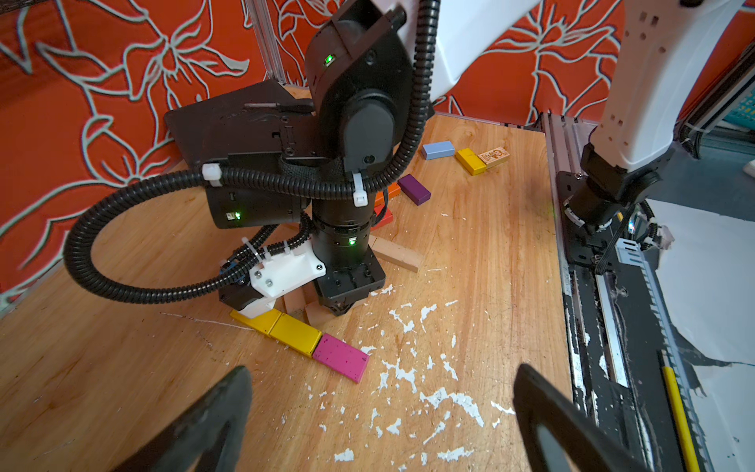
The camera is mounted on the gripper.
### Compute the depth of the magenta block in camera coordinates.
approx. 0.310 meters

### Longest side of the magenta block — how long?
approx. 0.062 meters

